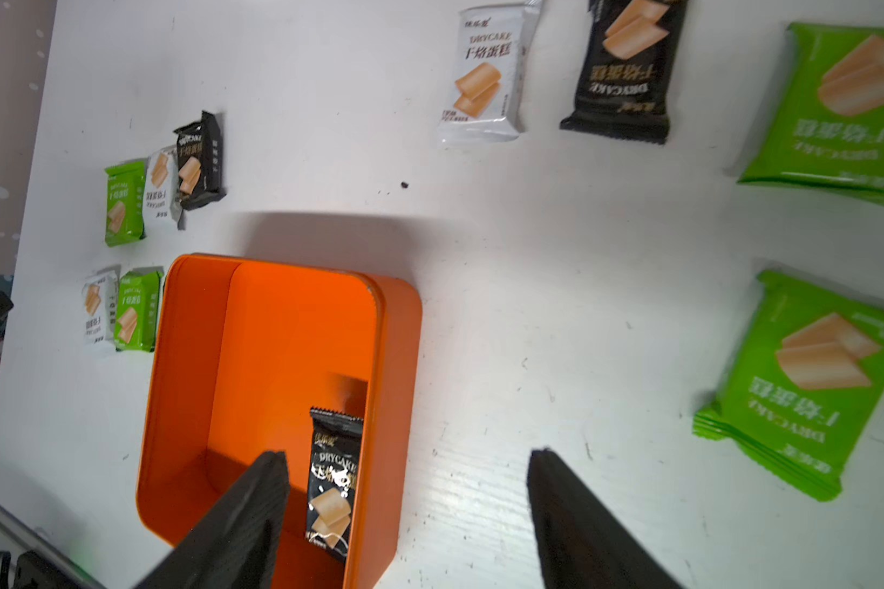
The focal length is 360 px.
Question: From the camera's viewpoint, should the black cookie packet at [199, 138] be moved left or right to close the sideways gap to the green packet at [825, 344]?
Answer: right

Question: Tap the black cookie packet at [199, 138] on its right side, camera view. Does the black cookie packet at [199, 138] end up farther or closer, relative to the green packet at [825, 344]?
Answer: farther

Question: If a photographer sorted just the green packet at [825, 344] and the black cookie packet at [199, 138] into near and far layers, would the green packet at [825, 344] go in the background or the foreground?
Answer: the foreground

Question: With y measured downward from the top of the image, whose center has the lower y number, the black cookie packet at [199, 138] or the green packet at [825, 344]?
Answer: the black cookie packet

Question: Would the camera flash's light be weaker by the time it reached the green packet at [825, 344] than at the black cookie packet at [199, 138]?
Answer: no

